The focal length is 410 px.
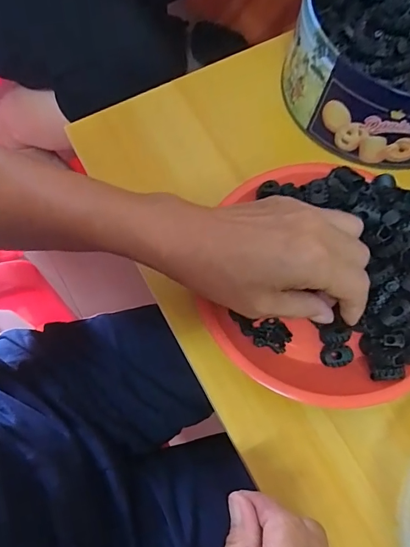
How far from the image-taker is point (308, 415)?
0.309 metres

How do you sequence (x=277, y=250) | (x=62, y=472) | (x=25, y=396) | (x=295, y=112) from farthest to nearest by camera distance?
(x=295, y=112)
(x=25, y=396)
(x=62, y=472)
(x=277, y=250)

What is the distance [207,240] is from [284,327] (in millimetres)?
116

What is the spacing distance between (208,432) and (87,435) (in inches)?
6.67

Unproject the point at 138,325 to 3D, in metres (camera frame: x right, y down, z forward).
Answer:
(-0.074, 0.060, 0.426)

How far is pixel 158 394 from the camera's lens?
414 millimetres

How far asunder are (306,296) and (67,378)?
0.799ft

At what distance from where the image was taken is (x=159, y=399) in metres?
0.417

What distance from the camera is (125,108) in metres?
0.426

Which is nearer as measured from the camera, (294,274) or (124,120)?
(294,274)

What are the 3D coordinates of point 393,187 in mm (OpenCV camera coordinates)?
(141, -60, 354)

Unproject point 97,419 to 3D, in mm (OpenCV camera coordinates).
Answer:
(-111, 150, 386)

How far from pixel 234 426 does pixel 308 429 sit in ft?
0.177

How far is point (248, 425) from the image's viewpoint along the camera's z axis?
0.989ft

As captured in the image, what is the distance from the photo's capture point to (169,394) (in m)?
0.418

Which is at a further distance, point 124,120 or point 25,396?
point 124,120

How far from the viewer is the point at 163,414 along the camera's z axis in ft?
1.399

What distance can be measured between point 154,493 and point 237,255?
0.268 meters

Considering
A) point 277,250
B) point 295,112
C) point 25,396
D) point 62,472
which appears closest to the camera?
point 277,250

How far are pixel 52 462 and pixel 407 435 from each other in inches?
10.78

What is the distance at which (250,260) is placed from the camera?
0.252 m

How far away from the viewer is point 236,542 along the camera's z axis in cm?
21.5

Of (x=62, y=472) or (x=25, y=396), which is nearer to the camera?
(x=62, y=472)
